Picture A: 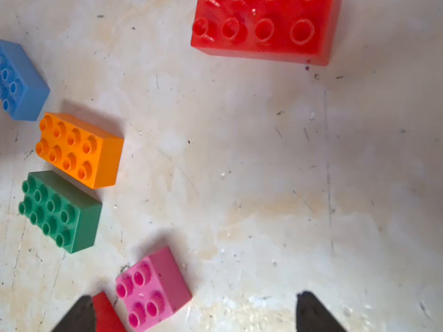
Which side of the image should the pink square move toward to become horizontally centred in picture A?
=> right
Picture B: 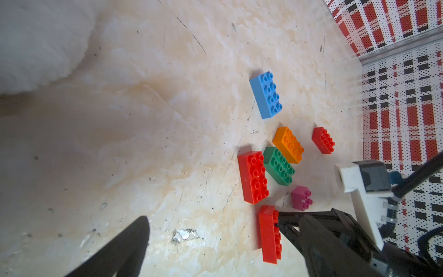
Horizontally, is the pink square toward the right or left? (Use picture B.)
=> right
